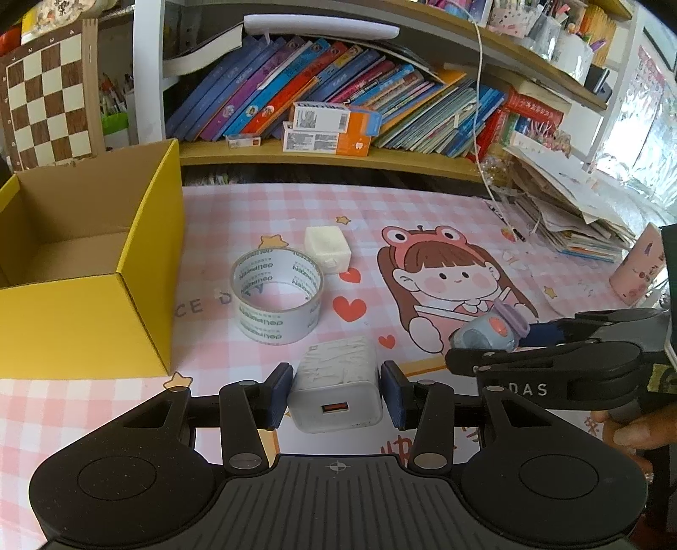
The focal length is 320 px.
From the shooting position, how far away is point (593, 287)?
44.3cm

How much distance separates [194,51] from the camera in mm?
319

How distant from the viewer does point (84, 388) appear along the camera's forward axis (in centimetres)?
19.6

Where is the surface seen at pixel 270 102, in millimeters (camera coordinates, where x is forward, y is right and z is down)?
(448, -115, -316)

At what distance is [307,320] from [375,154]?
389 millimetres

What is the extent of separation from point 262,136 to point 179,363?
413 millimetres

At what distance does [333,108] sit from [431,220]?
0.773 ft

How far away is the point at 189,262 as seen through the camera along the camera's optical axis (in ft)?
1.05

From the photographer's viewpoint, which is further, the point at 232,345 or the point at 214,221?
the point at 214,221

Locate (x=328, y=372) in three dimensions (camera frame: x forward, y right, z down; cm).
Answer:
(13.1, -0.4, 3.4)

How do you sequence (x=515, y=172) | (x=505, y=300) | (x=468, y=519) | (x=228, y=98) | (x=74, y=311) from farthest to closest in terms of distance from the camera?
(x=515, y=172) → (x=228, y=98) → (x=505, y=300) → (x=74, y=311) → (x=468, y=519)

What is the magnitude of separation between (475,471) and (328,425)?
0.08 m

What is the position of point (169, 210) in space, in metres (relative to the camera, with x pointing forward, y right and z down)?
(0.264, -0.163, -0.078)

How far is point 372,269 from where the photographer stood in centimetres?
36.2

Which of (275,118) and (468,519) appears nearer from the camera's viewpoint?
(468,519)

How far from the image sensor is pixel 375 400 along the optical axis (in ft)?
0.39

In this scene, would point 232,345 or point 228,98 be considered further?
point 228,98

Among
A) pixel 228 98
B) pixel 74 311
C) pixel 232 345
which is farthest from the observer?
pixel 228 98

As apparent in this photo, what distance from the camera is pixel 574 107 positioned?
548 mm

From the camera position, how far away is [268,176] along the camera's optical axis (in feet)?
1.84

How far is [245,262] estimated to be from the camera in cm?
27.9

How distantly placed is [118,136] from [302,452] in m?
0.54

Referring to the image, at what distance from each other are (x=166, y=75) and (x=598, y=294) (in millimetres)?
800
